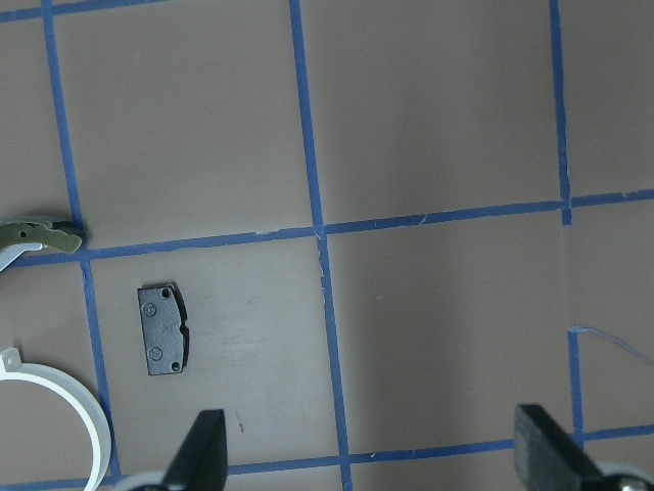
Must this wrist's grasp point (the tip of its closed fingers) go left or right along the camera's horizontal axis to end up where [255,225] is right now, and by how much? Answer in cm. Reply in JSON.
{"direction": "left", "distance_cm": 8.6}

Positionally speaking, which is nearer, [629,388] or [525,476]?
[525,476]

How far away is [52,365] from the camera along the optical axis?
0.487 m

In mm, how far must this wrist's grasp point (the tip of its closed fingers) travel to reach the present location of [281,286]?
321

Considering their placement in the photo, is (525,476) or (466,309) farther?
(466,309)

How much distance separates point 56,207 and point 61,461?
0.875ft

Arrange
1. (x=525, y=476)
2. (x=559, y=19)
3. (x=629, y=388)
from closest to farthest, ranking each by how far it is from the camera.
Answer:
(x=525, y=476) → (x=559, y=19) → (x=629, y=388)

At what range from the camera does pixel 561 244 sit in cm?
46.6

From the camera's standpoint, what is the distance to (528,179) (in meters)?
0.461

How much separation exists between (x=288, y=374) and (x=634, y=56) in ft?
1.497

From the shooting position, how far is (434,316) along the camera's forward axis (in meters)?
0.475

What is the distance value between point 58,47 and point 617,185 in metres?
0.559

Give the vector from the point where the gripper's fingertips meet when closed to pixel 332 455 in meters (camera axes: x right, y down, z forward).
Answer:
(-0.009, 0.158, 0.330)

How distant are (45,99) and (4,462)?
14.94 inches

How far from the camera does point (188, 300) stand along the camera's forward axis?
1.568ft

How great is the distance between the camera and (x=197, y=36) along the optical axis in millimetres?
454

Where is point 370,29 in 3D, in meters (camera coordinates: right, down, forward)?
(0.039, -0.208, 0.451)

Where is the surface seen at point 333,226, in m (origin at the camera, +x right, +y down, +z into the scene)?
(0.004, -0.021, 0.469)

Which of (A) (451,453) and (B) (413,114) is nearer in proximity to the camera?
(B) (413,114)

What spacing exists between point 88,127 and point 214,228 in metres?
0.157

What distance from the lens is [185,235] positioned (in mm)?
472

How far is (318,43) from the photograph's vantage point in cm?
45.3

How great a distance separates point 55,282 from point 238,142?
0.768 ft

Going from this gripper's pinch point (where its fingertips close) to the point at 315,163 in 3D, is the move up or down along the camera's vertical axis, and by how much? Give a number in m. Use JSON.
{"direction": "up", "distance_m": 0.140}

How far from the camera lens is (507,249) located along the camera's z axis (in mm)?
468

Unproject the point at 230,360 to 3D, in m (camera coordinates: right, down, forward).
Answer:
(-0.101, 0.115, 0.483)

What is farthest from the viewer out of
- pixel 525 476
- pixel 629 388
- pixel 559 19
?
pixel 629 388
